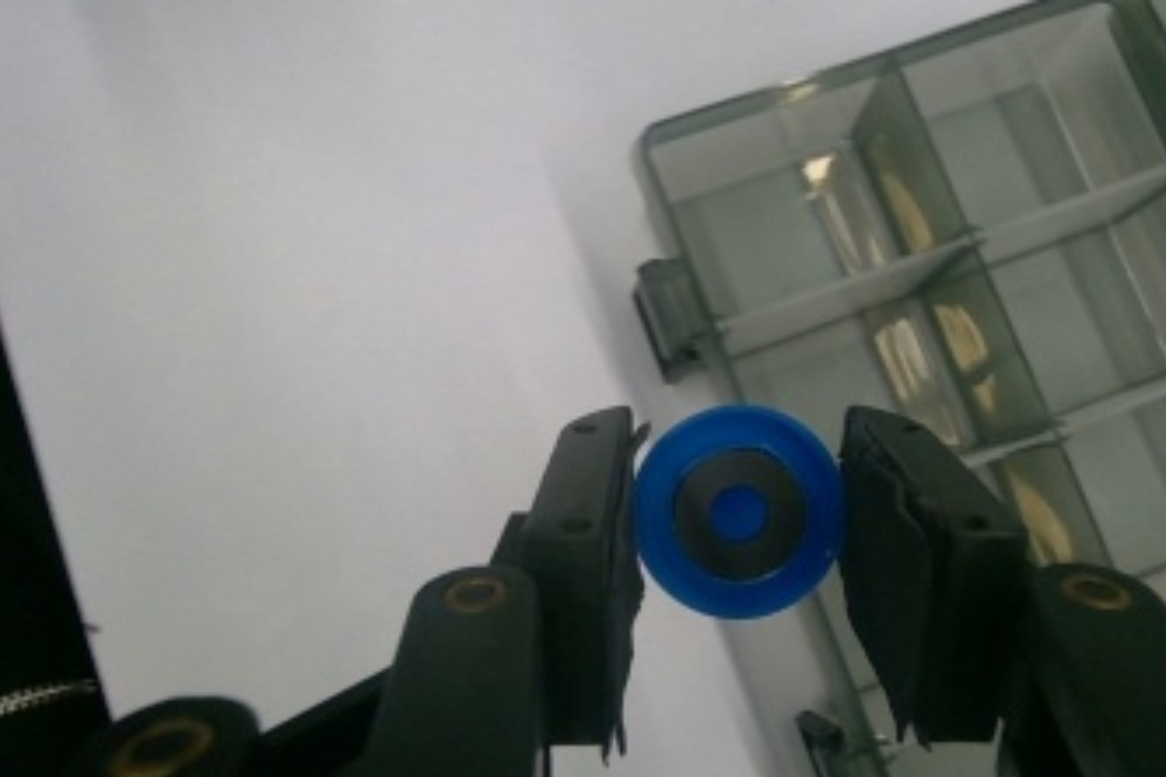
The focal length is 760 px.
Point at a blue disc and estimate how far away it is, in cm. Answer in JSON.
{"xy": [737, 428], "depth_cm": 9.0}
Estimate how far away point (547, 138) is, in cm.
21.7
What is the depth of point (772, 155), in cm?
20.6
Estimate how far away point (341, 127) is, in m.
0.21
